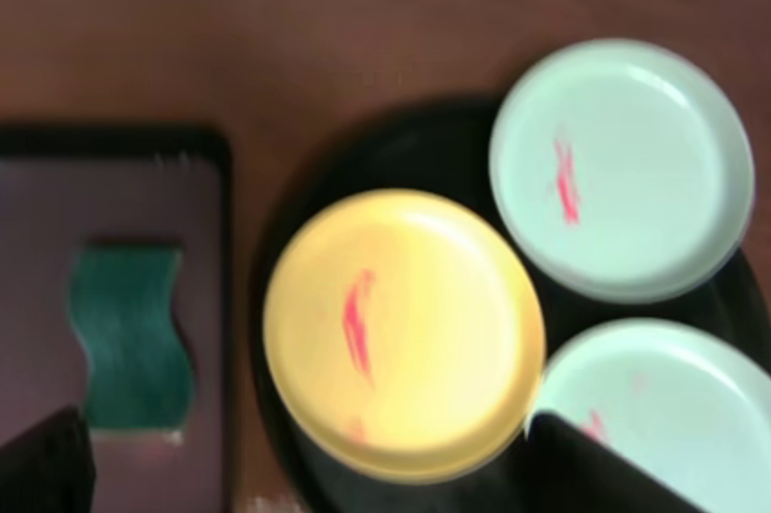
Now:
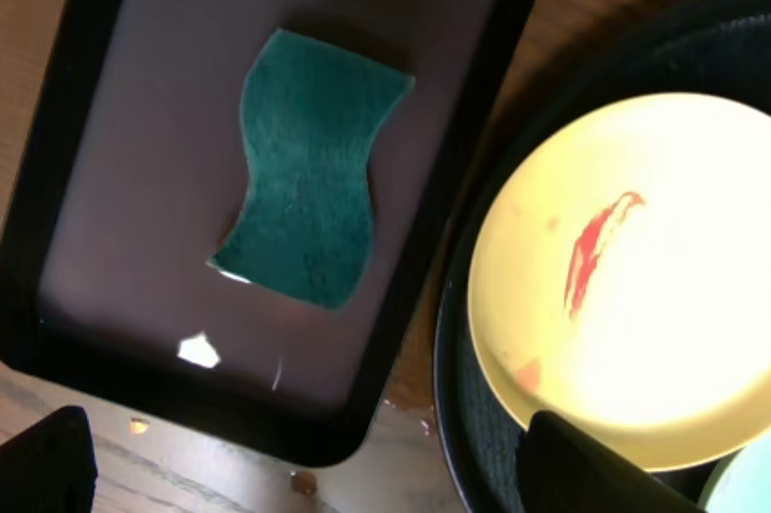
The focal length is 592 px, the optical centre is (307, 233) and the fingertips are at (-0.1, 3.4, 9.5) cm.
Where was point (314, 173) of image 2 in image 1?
[130, 336]
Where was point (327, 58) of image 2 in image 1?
[116, 259]
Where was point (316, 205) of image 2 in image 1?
[139, 357]
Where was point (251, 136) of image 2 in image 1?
[79, 327]
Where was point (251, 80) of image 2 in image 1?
[70, 291]
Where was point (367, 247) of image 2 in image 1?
[187, 373]
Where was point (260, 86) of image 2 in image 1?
[76, 291]
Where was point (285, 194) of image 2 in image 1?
[115, 358]
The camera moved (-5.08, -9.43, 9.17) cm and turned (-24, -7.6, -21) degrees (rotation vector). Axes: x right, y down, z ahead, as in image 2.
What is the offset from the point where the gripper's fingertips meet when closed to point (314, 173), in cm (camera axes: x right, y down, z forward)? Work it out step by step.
Same point in image 1: (130, 336)
Lens distortion: small
Corrected for the turn = (130, 336) rotated by (24, 7.6, 21) degrees = (228, 33)
Shift in y = 33 - 173 = -140 px
Pixels from centre = 33 - 233 = -200 px
Depth = (focal length * move down - pixels from centre * move ahead) / shift = (592 * (-9.43) - (-200) * 9.17) / (-140) = (-5582.56 - (-1834)) / (-140) = -3748.56 / (-140) = 26.8 cm
Right of the camera = (x - centre x) * depth / focal length = (314 - 307) * 26.8 / 592 = 0.3 cm
Down from the camera = (y - centre y) * depth / focal length = (173 - 233) * 26.8 / 592 = -2.7 cm
Offset = (right, down, depth) - fingertips = (0.3, -2.7, 26.8) - (-0.1, 3.4, 9.5) = (0.4, -6.1, 17.3) cm
Between the fingers? no
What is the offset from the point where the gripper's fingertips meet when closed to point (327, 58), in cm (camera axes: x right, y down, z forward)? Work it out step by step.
Same point in image 1: (116, 259)
Lens distortion: small
Corrected for the turn = (116, 259) rotated by (24, 7.6, 21) degrees = (236, -54)
Shift in y = -54 - 58 = -112 px
Pixels from centre = -54 - 233 = -287 px
Depth = (focal length * move down - pixels from centre * move ahead) / shift = (592 * (-9.43) - (-287) * 9.17) / (-112) = (-5582.56 - (-2631.79)) / (-112) = -2950.77 / (-112) = 26.3 cm
Right of the camera = (x - centre x) * depth / focal length = (327 - 307) * 26.3 / 592 = 0.9 cm
Down from the camera = (y - centre y) * depth / focal length = (58 - 233) * 26.3 / 592 = -7.8 cm
Offset = (right, down, depth) - fingertips = (0.9, -7.8, 26.3) - (-0.1, 3.4, 9.5) = (1.0, -11.2, 16.8) cm
Between the fingers? no
